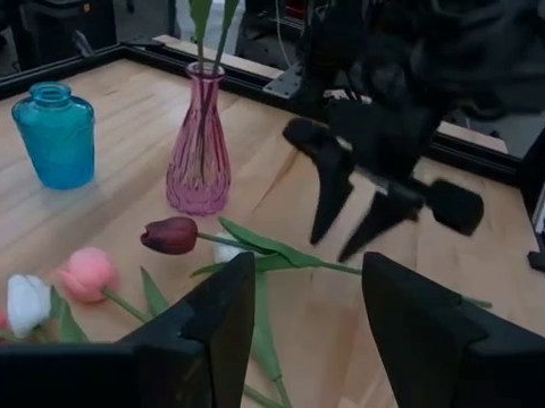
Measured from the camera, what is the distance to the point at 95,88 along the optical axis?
0.584 m

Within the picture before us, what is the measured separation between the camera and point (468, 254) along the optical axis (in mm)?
415

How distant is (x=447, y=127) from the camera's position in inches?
27.17

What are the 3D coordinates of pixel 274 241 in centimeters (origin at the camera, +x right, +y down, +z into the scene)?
(0.2, 3.4, 33.1)

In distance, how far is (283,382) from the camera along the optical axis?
26.5cm

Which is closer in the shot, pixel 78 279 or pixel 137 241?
pixel 78 279

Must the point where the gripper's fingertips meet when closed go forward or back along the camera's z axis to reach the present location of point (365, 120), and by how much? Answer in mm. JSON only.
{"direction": "forward", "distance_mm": 161}

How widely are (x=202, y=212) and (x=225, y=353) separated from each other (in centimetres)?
32.9

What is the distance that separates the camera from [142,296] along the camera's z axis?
0.304 m

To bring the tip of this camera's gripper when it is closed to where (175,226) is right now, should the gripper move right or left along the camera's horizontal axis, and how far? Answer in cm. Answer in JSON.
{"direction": "left", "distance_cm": 9.5}

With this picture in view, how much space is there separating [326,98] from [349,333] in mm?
427

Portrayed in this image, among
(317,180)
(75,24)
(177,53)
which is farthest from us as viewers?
(75,24)

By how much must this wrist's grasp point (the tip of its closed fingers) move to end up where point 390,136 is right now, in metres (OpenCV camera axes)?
(0.073, -0.069, 0.155)

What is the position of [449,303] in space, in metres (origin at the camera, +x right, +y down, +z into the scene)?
(0.035, 0.020, 0.072)

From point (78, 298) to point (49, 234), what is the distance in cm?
9.1

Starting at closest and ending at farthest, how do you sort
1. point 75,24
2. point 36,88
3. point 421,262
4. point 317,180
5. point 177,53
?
point 36,88
point 421,262
point 317,180
point 177,53
point 75,24

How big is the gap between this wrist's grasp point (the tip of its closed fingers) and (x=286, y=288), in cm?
23.3

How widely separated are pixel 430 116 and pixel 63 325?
29.9cm

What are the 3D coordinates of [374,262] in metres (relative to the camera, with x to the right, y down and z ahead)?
(0.027, 0.016, 0.098)

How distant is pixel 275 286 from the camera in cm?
33.5

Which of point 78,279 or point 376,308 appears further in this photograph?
point 78,279

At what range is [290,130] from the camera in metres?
0.357

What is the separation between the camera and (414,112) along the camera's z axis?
0.882 feet

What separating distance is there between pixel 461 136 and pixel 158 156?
0.538 m

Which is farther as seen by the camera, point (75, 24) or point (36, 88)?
point (75, 24)

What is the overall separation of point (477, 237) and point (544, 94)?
0.789ft

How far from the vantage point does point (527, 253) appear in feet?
1.425
